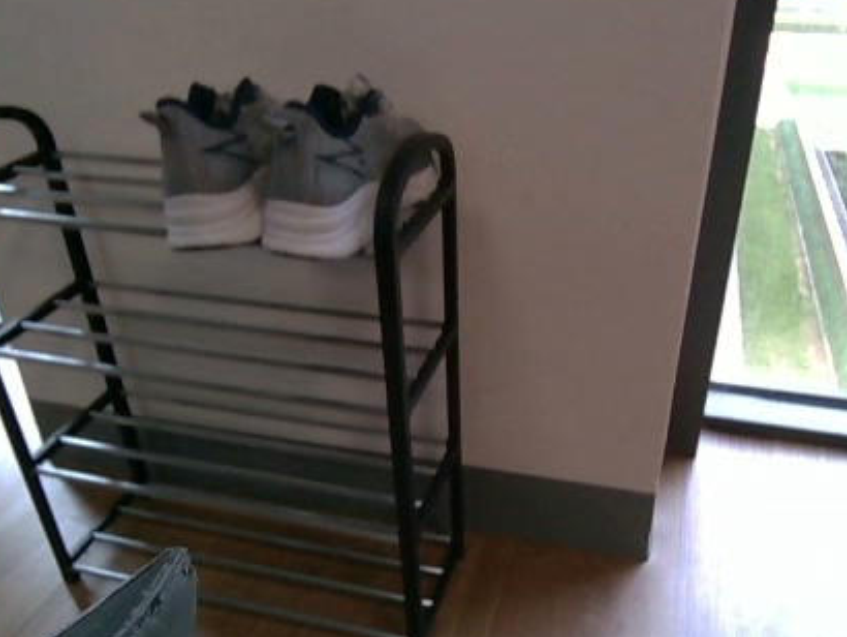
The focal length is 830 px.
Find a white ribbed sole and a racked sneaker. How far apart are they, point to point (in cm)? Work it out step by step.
White ribbed sole: at (296, 228), depth ≈ 68.7 cm
Racked sneaker: at (213, 160), depth ≈ 68.3 cm
Offset in the image plane ≈ 8.9 cm
Depth offset = 68.7 - 68.3 = 0.4 cm
Distance = √(offset in the image plane² + depth offset²) = √(8.9² + 0.4²) = 8.9 cm
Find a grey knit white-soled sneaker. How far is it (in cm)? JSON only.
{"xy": [337, 139], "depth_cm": 66.8}
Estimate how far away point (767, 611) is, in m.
1.004
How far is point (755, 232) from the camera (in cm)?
117.2
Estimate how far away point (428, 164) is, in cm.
74.6
